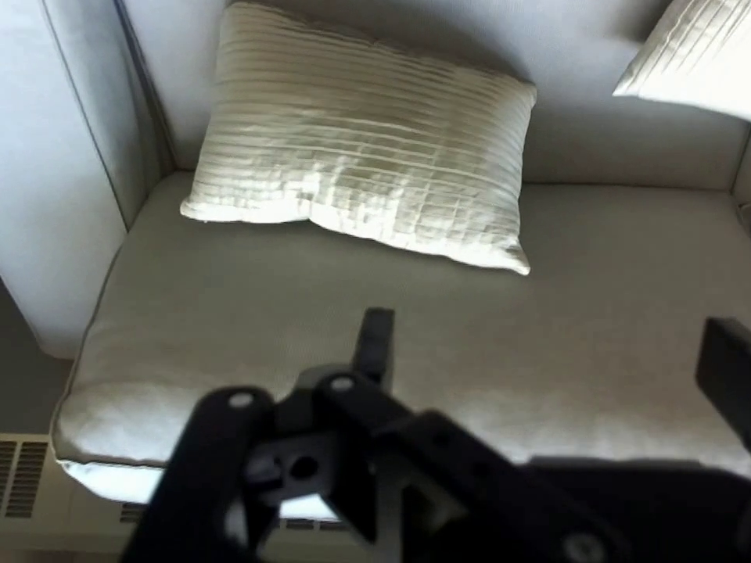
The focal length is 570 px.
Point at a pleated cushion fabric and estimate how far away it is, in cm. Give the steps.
Position in the image: (366, 134)
Opposite edges: (213, 109), (521, 160)
Apparent span = √((521 − 213)² + (160 − 109)²) = 312 px
Actual span ≈ 37.8 cm
Depth = focal length × actual span ÷ apparent span = 570 × 37.8 ÷ 312 = 69.1 cm
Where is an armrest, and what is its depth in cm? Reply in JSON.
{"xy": [43, 131], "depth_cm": 70.9}
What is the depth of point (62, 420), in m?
0.623
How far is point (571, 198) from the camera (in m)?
0.854
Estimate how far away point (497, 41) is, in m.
0.746
